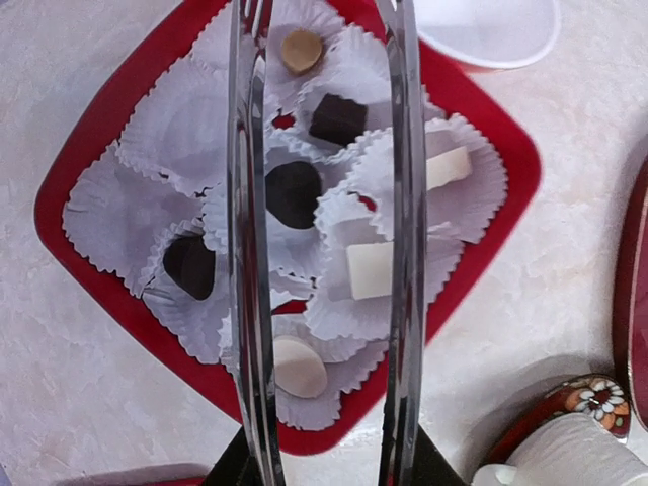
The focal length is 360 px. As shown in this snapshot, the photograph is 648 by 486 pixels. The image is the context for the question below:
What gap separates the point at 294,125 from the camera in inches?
6.74

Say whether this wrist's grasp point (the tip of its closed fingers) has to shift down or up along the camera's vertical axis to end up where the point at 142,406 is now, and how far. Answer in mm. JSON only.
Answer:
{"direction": "down", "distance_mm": 54}

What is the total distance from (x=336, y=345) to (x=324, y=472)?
0.328 feet

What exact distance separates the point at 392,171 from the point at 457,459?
0.195 meters

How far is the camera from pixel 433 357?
0.201 m

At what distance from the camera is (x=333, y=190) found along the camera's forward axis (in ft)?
0.552

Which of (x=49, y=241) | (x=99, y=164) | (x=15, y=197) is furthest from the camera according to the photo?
(x=15, y=197)

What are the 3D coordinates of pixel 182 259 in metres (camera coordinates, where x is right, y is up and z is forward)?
(-0.071, -0.008, 0.169)

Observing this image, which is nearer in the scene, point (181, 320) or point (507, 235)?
point (507, 235)

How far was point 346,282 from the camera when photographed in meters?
0.178

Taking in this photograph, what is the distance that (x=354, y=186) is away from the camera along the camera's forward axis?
0.558 ft

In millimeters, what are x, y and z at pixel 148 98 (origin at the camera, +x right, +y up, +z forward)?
(-93, 76, 162)

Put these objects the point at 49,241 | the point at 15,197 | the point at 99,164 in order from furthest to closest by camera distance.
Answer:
the point at 15,197, the point at 99,164, the point at 49,241

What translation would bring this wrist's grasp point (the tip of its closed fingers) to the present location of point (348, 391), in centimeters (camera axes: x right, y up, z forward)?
(1.0, -2.1, 7.1)

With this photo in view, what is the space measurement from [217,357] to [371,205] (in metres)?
0.104

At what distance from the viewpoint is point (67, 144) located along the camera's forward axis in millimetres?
129

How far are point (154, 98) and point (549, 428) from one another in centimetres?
31.6

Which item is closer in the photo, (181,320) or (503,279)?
(181,320)

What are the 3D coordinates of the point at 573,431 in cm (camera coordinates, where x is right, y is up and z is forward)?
(16.3, -12.3, 17.2)

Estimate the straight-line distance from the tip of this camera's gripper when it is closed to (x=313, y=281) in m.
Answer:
0.086

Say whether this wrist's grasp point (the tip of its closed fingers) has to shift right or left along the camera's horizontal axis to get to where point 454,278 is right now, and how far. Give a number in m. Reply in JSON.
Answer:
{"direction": "right", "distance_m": 0.060}

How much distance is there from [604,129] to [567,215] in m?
0.082

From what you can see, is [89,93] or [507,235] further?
[89,93]

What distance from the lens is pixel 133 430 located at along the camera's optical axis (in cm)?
19.4

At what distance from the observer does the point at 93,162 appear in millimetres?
157

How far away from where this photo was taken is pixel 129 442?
0.638 feet

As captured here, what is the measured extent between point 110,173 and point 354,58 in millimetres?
141
